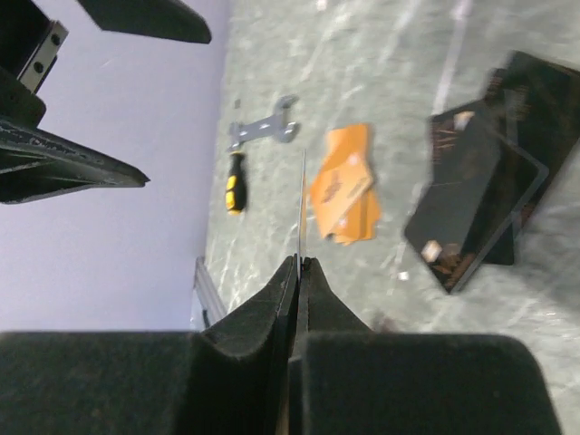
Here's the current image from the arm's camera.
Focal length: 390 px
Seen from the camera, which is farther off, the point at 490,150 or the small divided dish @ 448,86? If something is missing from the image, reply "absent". absent
Can you tell how much farther the camera is from the point at 90,144 than from the wrench @ 263,129 (m)? Roughly is fine. If something is missing from the image, reply "absent". The point at 90,144 sits 0.18 m further back.
How much more remote from the camera is the point at 186,71 than the point at 342,168 (m)? Roughly is fine. Around 0.35 m deeper.
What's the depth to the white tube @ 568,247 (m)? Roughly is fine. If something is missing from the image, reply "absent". absent
If you measured straight from the point at 546,306 to the point at 503,187 with a ruler, what would you get (m)? Roughly is fine. Somewhere around 0.06 m.
